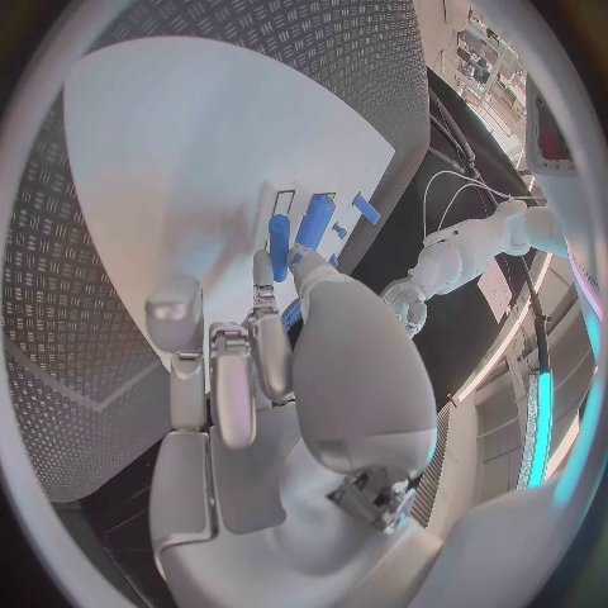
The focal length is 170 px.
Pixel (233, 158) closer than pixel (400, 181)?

yep

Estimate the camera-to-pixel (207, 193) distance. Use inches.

3.4 inches

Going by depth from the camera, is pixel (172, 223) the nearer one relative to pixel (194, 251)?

yep

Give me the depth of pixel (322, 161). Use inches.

5.5 inches

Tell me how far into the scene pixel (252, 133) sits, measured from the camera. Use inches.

3.2 inches

